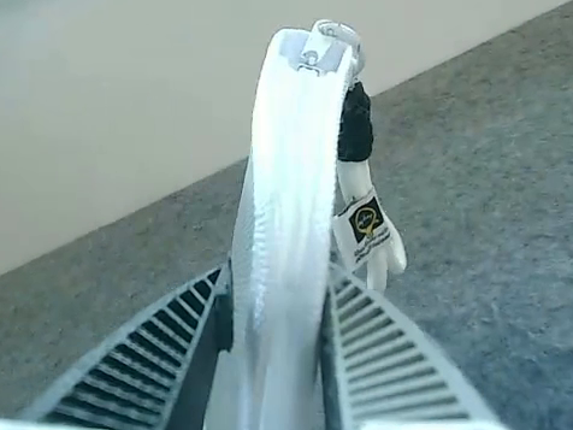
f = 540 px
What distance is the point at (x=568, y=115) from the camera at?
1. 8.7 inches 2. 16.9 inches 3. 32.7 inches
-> 2. 16.9 inches
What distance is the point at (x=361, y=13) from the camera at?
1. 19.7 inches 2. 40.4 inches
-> 1. 19.7 inches
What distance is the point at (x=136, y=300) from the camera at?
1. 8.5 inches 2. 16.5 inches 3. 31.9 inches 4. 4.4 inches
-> 2. 16.5 inches
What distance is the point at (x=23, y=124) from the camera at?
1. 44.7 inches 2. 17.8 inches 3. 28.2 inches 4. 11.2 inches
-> 2. 17.8 inches
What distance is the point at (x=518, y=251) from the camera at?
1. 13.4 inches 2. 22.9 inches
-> 1. 13.4 inches
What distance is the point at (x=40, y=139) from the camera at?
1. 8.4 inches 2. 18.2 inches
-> 2. 18.2 inches
